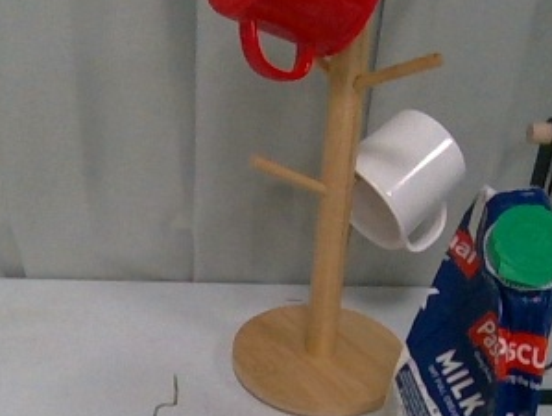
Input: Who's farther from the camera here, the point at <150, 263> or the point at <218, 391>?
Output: The point at <150, 263>
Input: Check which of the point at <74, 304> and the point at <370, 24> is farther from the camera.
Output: The point at <74, 304>
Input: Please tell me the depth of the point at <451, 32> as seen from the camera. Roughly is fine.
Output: Approximately 51 cm
